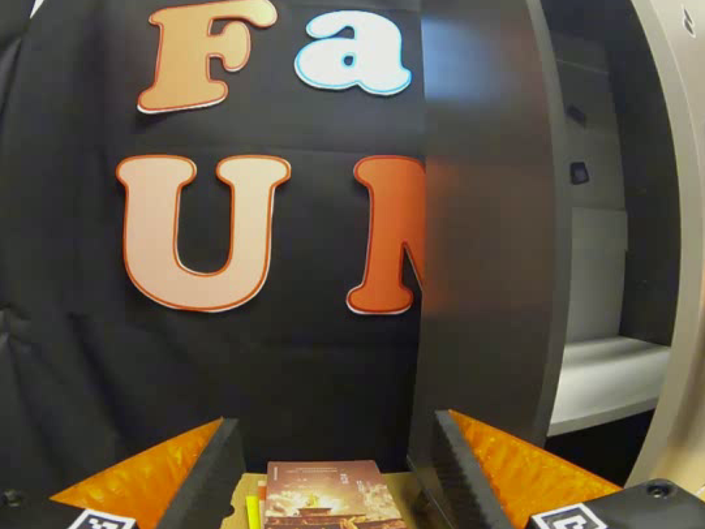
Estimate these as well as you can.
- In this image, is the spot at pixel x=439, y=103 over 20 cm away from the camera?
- Yes.
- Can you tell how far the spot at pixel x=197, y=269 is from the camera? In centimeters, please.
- About 71.8 cm.
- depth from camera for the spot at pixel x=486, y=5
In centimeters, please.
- About 36.0 cm.
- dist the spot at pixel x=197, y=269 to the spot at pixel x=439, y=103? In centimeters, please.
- About 52.0 cm.
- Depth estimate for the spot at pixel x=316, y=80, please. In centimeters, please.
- About 75.6 cm.
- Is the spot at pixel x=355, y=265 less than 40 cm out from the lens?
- No.
